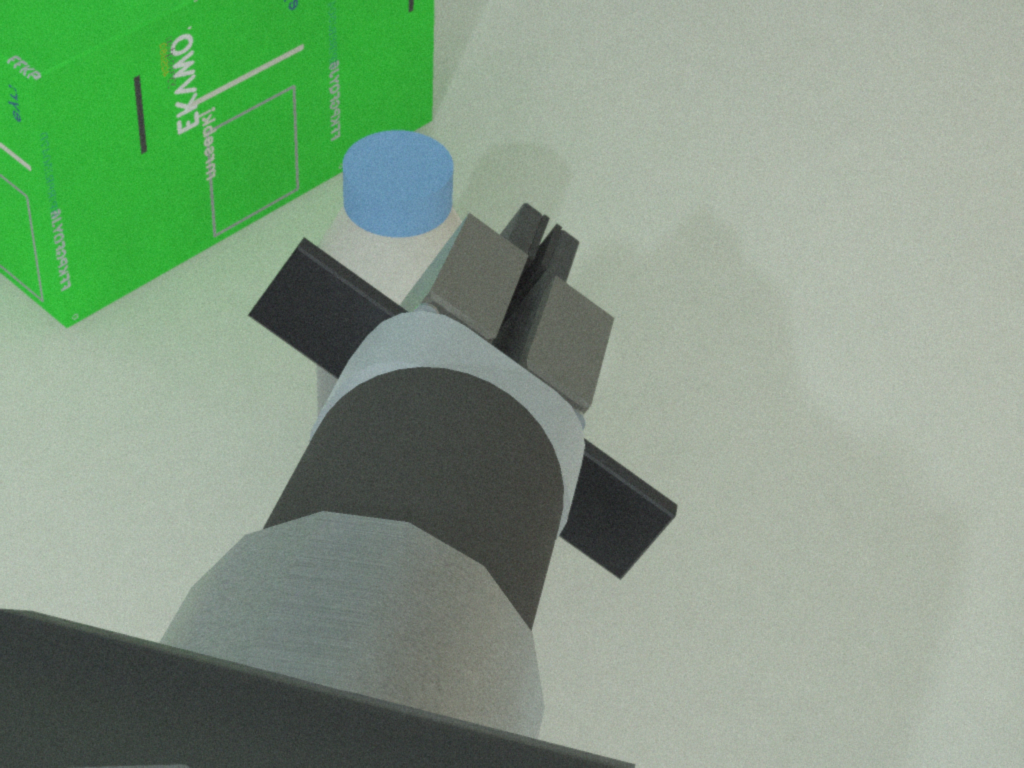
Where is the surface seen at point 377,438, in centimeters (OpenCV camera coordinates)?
(-2.1, 0.9, 35.1)

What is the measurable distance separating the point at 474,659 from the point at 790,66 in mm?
566

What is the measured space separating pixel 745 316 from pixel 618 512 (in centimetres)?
31.9

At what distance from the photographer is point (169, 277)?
0.730 m

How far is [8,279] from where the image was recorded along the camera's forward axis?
0.725 meters

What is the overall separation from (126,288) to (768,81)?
25.6 centimetres

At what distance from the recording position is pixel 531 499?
1.173 feet

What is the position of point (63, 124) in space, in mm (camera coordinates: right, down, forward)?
(-134, -78, 659)

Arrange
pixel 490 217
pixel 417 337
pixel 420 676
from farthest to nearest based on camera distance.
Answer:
1. pixel 490 217
2. pixel 417 337
3. pixel 420 676

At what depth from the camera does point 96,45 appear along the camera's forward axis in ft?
2.141

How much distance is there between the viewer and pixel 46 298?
710 mm

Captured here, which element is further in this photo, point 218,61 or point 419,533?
point 218,61

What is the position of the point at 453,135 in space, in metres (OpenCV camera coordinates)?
(-0.021, -0.089, 0.790)

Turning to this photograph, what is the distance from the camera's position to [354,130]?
764mm

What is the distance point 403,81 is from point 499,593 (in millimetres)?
476

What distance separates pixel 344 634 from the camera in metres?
0.283

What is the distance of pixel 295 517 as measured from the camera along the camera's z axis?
33.0 cm

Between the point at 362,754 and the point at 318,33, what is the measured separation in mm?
505

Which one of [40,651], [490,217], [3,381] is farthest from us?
[490,217]

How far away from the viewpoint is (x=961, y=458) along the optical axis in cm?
68.6

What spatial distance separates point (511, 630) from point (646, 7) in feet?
1.875

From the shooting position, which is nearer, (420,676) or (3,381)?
(420,676)

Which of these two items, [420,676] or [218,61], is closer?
[420,676]
